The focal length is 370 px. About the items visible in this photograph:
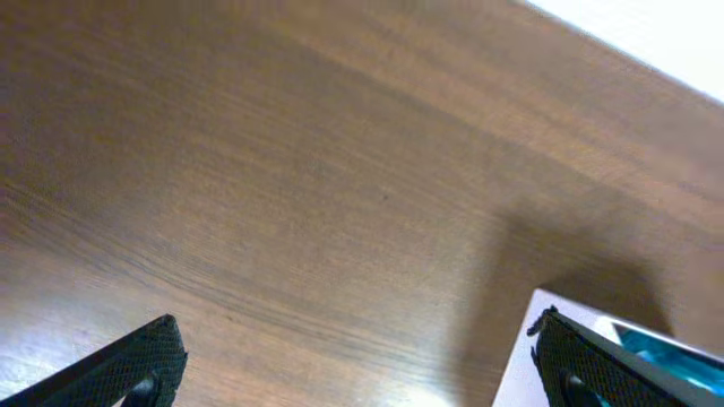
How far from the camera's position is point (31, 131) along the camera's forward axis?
33.7 centimetres

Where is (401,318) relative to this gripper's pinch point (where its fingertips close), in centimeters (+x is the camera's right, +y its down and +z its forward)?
(4.0, 8.4, 28.6)

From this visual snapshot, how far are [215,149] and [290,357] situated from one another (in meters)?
0.22

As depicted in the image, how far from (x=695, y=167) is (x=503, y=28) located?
0.28 meters

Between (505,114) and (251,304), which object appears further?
(505,114)

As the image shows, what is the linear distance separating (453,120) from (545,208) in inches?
5.53

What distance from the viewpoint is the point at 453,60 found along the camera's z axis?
0.39 m

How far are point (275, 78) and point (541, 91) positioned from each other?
0.29 m

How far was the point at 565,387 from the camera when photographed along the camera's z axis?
0.08 m

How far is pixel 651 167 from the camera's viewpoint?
41.5 centimetres

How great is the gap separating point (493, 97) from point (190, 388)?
43.0cm

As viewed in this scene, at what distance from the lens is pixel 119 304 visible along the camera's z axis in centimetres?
34.8

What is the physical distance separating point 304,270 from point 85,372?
12.10 inches

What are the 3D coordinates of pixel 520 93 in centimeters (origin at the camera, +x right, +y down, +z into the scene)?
(17.2, -12.1, 39.9)

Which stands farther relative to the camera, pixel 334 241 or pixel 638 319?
pixel 638 319

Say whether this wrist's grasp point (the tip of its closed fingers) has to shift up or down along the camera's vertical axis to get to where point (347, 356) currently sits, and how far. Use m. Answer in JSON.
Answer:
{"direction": "down", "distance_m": 0.122}

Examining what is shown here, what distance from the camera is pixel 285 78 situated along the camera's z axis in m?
0.37

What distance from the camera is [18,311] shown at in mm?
337

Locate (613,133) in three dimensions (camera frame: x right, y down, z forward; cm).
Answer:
(28.2, -7.9, 41.0)

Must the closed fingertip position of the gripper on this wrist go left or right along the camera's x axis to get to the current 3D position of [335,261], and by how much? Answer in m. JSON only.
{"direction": "left", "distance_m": 0.027}

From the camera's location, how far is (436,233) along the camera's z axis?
38.5cm

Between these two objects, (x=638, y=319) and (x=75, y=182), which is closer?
(x=75, y=182)

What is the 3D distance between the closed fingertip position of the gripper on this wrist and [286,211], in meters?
0.28

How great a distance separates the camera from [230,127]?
0.36 meters

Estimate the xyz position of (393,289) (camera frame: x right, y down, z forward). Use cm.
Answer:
(3.1, 8.9, 38.0)
